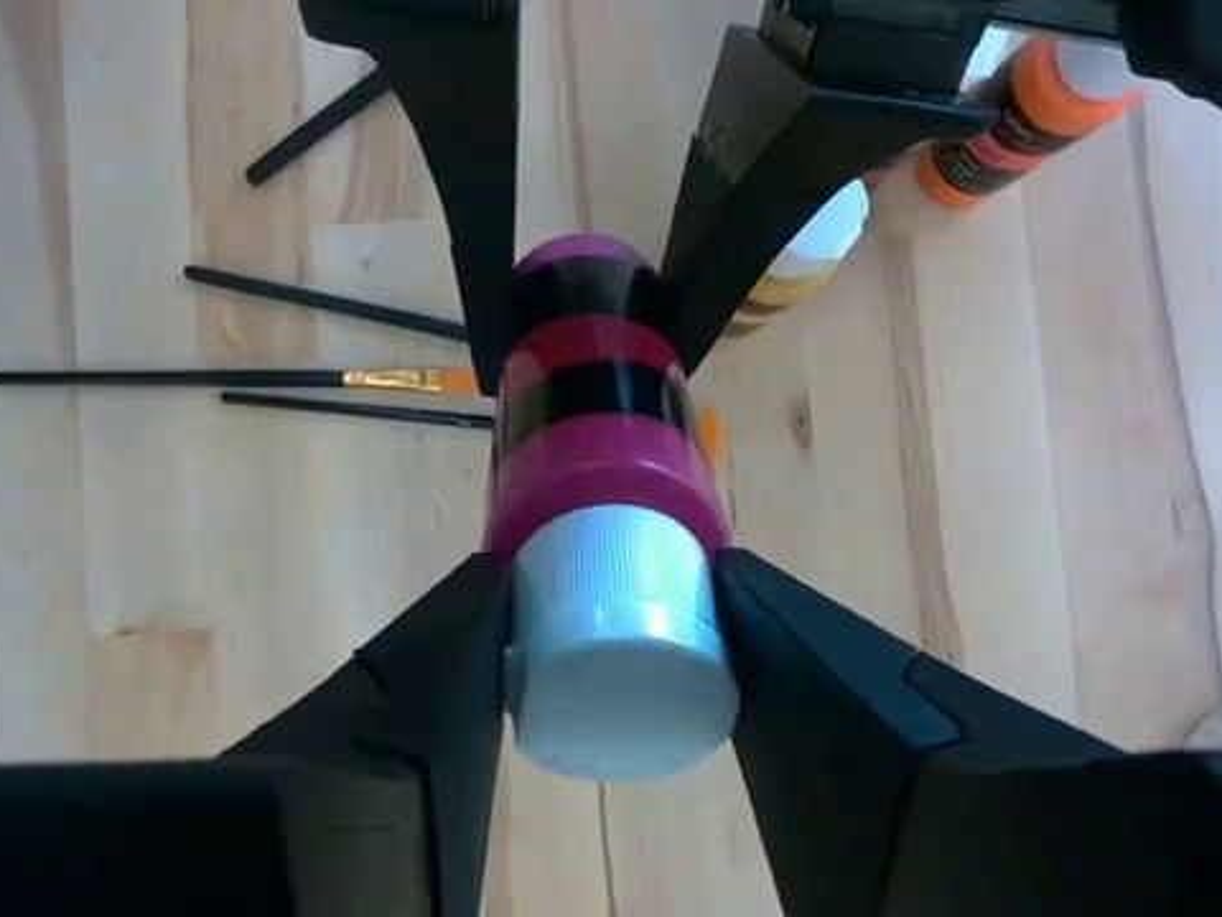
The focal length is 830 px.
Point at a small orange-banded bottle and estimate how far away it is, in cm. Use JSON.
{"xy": [1065, 90], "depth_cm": 23.1}
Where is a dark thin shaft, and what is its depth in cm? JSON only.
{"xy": [344, 105], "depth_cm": 30.1}
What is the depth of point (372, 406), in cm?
29.6
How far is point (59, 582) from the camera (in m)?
0.291
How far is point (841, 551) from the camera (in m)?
0.299
